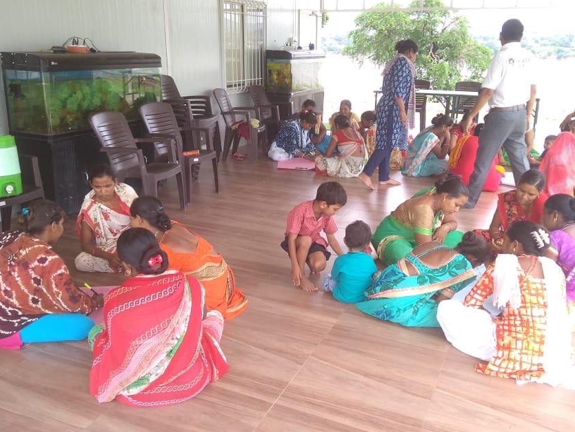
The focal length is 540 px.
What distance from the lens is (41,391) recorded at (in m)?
2.33

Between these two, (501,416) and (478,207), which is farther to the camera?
(478,207)

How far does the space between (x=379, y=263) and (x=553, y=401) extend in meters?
1.54

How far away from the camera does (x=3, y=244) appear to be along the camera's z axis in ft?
8.11

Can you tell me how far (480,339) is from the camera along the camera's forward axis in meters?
2.54

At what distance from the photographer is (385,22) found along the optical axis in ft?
37.9

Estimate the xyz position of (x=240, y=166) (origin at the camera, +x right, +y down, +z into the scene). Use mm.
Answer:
(-579, -607, 6626)

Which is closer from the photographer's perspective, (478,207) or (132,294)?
(132,294)

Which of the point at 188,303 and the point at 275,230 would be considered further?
the point at 275,230

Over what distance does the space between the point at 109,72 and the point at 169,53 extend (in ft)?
5.25

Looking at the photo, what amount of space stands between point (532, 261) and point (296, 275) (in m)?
1.44

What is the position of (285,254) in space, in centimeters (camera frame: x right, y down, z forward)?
(-2, 28, 387)

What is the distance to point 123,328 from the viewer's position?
207 cm

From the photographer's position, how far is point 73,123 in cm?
451

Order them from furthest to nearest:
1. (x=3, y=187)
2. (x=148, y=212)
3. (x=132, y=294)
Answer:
(x=3, y=187) > (x=148, y=212) > (x=132, y=294)

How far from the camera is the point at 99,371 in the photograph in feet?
7.31

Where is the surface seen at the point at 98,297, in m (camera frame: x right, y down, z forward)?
(-1.05, 0.45, 3.01)

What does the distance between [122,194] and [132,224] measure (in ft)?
2.50

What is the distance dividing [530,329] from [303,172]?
4.27m

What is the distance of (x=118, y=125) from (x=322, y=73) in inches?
211

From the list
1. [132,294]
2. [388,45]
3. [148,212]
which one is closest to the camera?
[132,294]

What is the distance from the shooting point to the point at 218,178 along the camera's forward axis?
19.7 feet

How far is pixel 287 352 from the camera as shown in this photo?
8.67 ft
